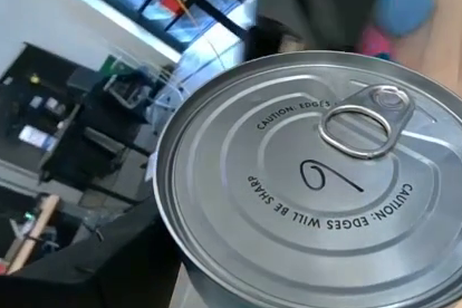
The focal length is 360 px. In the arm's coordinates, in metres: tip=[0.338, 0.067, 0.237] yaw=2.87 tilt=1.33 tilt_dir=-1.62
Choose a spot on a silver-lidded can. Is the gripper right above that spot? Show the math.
Silver-lidded can: pixel (335, 199)
Spot straight below the gripper: (309, 204)
Offset right in the picture ≈ 0.016 m
Offset up in the picture ≈ -0.016 m
Picture right, in the arm's axes = (cos(yaw), sin(yaw)) = (cos(2.87), sin(2.87)) = (-0.963, 0.268)
Picture up, in the arm's axes = (-sin(yaw), cos(yaw)) = (-0.268, -0.963)
Move = offset right · picture right + offset up · picture up = 0.016 · (-0.963, 0.268) + (-0.016) · (-0.268, -0.963) = (-0.011, 0.020) m
New position = tip + move = (0.338, 0.067) + (-0.011, 0.020) = (0.327, 0.087) m
Length of the move = √((-0.011)² + 0.020²) = 0.023 m
Lined up (within 0.02 m)? 0.023 ≥ 0.02, so no
